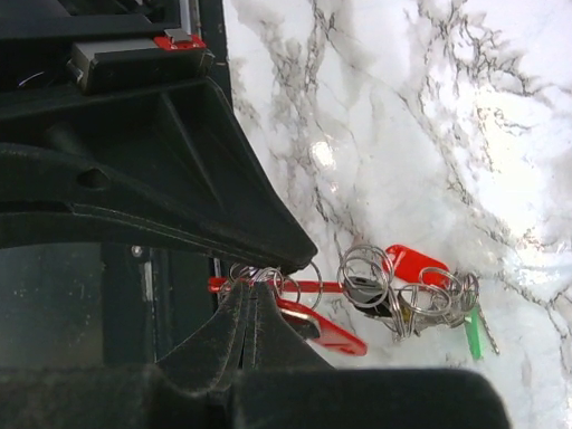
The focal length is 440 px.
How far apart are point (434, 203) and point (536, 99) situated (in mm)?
94

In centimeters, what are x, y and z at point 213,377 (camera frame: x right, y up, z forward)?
(-1.2, -2.7, 7.0)

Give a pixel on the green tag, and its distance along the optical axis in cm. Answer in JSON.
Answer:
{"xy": [474, 333], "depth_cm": 28.3}

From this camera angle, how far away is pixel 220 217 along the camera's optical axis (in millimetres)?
152

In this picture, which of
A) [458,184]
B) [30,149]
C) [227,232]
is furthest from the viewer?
[458,184]

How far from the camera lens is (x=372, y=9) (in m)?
0.364

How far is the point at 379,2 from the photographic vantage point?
36.3 centimetres

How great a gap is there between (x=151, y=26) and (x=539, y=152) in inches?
9.97

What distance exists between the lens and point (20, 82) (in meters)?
0.136

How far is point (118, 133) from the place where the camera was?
15.2cm

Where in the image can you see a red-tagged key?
(336, 333)

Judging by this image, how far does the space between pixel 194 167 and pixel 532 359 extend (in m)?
0.239

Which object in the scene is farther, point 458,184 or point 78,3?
point 78,3

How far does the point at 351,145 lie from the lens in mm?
346

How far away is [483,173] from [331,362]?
0.169 m

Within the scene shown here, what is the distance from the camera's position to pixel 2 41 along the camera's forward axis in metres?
0.122

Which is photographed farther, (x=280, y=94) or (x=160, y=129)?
(x=280, y=94)

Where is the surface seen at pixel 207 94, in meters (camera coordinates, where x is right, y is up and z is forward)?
(-0.030, 0.046, 0.170)

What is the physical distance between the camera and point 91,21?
0.144 meters
